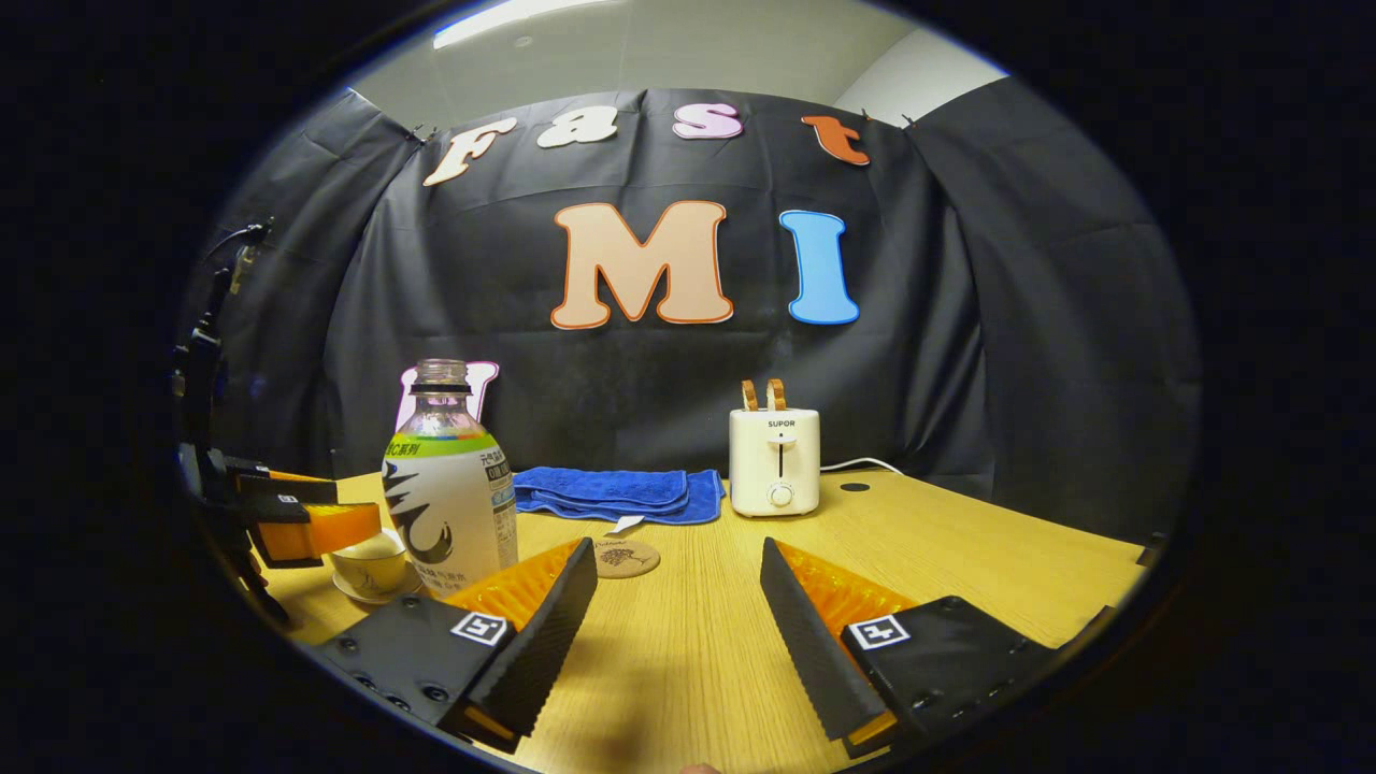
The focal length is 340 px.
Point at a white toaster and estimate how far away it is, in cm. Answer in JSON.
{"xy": [776, 436], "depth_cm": 44.7}
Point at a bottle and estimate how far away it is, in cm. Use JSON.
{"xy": [446, 474], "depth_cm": 11.6}
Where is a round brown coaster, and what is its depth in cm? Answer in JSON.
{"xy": [628, 557], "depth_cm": 34.6}
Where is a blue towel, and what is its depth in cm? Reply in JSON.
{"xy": [704, 487], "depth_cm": 59.2}
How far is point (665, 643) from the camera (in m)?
0.197
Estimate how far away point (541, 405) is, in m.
0.702
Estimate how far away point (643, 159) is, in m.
0.670
